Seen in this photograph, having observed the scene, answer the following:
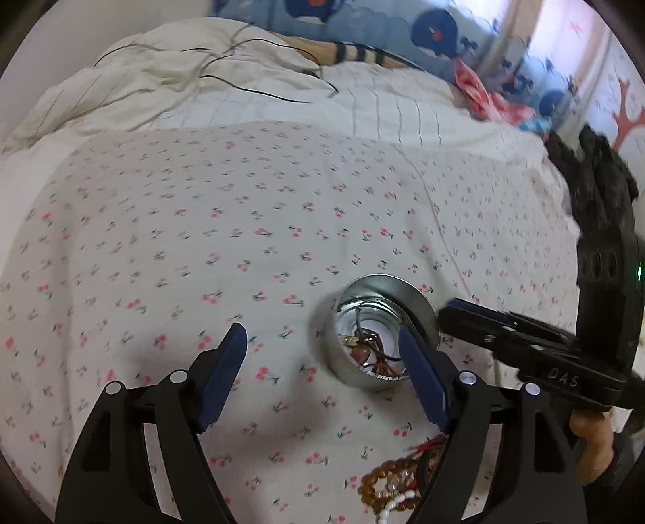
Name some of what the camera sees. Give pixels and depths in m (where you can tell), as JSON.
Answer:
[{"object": "cherry-print sheet", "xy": [242, 242], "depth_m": 0.252}, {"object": "black bag", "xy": [597, 190]}, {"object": "red cord necklace", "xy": [381, 367]}, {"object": "round silver tin", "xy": [383, 331], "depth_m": 0.229}, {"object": "rumpled striped duvet", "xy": [240, 96], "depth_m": 0.449}]

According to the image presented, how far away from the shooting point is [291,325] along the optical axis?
0.729 feet

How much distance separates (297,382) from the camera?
192 mm

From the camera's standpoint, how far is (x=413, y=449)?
0.17m

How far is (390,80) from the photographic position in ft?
1.92

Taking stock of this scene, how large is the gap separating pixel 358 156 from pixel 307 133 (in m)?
0.10

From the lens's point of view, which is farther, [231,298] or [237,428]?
[231,298]

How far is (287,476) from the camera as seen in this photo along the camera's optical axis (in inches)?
5.81

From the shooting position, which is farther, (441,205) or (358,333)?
(441,205)

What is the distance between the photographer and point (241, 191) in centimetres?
29.7

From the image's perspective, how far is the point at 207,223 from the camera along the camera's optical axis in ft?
0.84

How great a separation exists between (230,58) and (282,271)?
2.023 ft

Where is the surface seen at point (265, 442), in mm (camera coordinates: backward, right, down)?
(-161, -45, 146)

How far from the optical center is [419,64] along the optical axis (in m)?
0.69

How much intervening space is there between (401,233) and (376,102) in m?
0.36

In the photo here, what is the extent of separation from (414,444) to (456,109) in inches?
36.19

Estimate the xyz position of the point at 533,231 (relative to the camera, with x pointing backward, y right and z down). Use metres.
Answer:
(-0.382, 0.455, -0.068)
